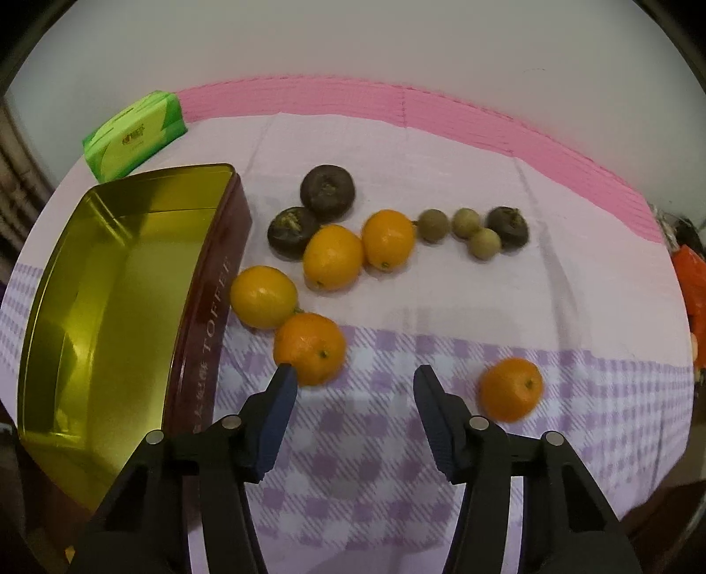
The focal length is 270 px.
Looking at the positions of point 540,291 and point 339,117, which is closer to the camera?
point 540,291

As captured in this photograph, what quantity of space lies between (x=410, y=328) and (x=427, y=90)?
1.247 ft

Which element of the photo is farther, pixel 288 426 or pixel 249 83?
pixel 249 83

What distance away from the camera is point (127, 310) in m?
0.149

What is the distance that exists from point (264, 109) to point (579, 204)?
1.379 ft

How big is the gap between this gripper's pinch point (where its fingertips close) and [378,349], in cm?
2.8

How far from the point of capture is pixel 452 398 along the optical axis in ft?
0.286

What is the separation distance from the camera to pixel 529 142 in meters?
0.290

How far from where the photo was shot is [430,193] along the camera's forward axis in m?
0.213

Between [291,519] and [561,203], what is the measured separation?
388mm

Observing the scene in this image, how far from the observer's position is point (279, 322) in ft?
0.447

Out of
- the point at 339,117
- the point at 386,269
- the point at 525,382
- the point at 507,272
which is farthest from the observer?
the point at 339,117

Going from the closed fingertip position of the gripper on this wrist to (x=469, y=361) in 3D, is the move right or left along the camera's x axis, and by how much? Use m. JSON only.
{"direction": "right", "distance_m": 0.072}

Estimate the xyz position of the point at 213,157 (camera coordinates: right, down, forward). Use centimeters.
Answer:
(-13.9, -14.1, 21.7)

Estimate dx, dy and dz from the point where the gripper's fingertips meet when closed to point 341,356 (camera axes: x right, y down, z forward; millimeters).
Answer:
(-6, -6, 3)

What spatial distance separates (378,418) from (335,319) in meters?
0.063

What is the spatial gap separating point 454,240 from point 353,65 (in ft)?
1.087

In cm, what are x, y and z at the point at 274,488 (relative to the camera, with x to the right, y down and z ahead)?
(-4.3, 10.2, 11.7)

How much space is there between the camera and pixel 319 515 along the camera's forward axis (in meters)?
0.111

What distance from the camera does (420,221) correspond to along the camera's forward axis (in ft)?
0.602

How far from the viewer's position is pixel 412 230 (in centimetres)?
15.9

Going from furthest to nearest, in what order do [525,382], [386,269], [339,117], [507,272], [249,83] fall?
[249,83]
[339,117]
[507,272]
[386,269]
[525,382]

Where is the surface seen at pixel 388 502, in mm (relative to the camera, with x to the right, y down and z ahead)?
(19, 110, 116)

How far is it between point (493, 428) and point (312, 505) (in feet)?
0.347

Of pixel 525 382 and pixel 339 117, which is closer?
pixel 525 382

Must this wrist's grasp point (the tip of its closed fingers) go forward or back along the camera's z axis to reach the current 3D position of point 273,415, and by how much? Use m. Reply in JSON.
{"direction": "back", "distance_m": 0.047}

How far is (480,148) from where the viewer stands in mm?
259
